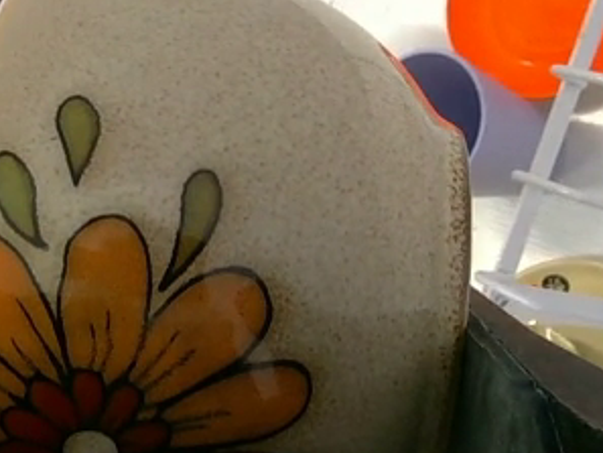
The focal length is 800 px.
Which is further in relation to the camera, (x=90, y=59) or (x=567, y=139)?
(x=567, y=139)

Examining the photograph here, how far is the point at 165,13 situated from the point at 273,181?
0.087 ft

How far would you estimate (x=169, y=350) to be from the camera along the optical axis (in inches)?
3.89

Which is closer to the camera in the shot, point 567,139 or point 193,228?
point 193,228

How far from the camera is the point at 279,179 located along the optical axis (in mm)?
99

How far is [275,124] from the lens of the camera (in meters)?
0.100

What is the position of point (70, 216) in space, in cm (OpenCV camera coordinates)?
(-2.7, -0.1, 9.1)

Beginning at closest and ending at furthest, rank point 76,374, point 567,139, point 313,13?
1. point 76,374
2. point 313,13
3. point 567,139

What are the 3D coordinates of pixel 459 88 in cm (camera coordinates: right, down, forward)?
(9.5, -8.4, 48.5)

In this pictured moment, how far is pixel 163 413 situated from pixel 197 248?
0.021 metres

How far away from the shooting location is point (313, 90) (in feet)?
0.339

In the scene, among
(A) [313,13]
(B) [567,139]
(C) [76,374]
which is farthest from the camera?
(B) [567,139]

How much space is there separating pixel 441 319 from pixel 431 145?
0.024 metres

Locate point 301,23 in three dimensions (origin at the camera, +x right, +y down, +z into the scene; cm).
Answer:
(0.0, -2.8, 10.8)

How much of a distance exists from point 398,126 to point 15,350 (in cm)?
5.7

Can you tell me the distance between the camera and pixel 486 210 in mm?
578

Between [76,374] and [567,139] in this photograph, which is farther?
[567,139]

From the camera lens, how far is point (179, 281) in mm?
95

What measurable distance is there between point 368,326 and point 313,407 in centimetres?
2.2

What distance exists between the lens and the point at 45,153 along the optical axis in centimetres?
9.2

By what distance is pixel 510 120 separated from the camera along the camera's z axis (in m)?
0.465

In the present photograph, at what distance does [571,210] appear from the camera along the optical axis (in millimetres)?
535
